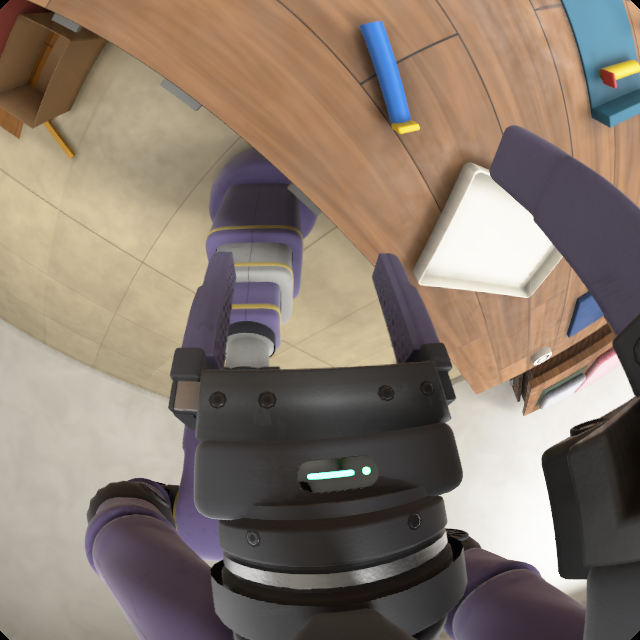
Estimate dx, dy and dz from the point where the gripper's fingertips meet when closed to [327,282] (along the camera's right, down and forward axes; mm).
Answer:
(49, -184, 1373)

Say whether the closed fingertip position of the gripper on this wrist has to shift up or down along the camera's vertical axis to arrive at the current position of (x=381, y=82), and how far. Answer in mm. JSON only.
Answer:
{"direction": "up", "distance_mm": 198}

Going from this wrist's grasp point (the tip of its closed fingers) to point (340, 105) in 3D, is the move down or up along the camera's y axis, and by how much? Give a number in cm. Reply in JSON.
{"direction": "up", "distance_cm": 19.0}

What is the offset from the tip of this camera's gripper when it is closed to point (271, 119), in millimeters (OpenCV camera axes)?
(-43, -177, 90)

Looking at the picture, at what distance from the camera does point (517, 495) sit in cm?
182.8

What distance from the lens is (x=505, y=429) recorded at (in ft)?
7.443

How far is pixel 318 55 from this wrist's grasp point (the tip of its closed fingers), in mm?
225

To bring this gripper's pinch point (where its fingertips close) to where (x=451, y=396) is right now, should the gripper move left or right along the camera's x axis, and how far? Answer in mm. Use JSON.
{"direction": "right", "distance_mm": 51}

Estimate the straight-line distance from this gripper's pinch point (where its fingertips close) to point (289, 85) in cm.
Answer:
21.1

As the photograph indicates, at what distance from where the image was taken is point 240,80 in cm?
17.8

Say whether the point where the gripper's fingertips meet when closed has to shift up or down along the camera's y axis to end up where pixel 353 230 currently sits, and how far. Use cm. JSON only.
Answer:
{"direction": "up", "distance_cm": 9.2}

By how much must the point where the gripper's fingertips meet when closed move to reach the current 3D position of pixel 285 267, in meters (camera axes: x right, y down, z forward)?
(-0.072, -0.093, 0.475)

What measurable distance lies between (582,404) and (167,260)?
3.789 meters

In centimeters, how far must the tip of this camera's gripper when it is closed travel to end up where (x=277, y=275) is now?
47.6

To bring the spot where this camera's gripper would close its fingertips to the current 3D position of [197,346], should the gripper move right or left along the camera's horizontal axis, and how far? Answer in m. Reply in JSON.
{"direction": "left", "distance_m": 0.034}

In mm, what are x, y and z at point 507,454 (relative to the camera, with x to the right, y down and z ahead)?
(2000, 1435, 2126)

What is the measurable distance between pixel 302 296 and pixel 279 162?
4.321 ft

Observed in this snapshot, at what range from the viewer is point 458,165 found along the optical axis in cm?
26.6

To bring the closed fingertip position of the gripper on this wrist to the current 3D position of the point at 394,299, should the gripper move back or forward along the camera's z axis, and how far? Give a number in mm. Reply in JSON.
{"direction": "back", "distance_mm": 18}

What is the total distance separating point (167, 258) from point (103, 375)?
197.6 cm
